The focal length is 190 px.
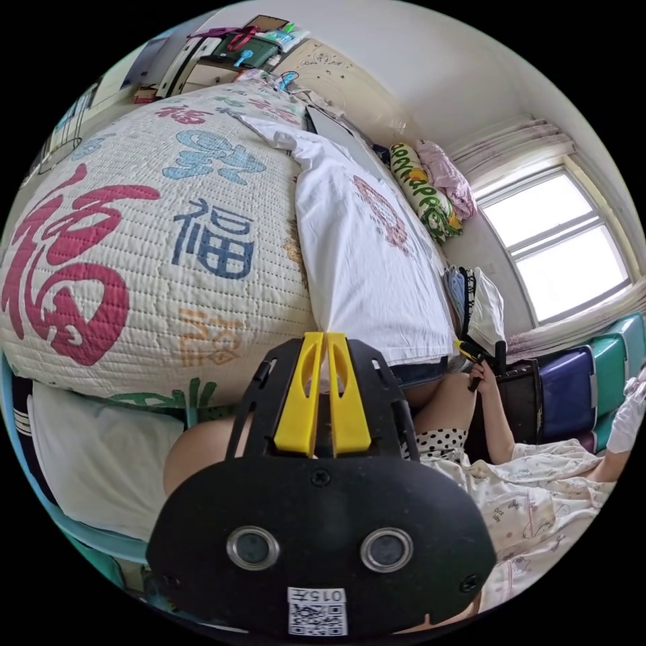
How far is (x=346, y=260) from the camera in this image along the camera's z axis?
0.339m

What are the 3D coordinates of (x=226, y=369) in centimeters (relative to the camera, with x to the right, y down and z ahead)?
(-14.3, 5.9, 25.1)

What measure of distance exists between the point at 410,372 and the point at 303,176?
56.7 cm

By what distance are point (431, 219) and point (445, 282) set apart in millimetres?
1088

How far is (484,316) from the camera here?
2.864 feet

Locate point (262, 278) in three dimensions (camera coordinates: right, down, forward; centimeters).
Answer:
(-7.8, -6.4, 22.6)

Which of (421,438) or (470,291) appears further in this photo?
(470,291)

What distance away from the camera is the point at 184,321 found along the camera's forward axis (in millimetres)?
168

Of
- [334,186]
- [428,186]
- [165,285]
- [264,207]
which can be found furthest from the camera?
[428,186]

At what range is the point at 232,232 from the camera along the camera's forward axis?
21.5cm

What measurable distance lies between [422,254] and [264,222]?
31.15 inches

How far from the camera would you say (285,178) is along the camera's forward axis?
347 millimetres

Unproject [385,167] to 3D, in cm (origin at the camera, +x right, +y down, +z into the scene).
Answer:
(75.7, -199.2, 174.6)

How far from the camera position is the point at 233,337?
0.211m

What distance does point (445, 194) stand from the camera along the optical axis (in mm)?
1461

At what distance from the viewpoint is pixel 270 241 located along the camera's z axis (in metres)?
0.254

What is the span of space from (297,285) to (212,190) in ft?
0.678

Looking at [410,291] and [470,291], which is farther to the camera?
[470,291]

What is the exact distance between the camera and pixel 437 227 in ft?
5.780

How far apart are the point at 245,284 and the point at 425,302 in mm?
582

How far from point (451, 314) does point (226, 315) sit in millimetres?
1200

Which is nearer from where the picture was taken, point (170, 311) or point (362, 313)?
point (170, 311)

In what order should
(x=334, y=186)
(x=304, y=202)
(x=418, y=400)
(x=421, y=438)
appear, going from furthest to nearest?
(x=418, y=400), (x=421, y=438), (x=334, y=186), (x=304, y=202)
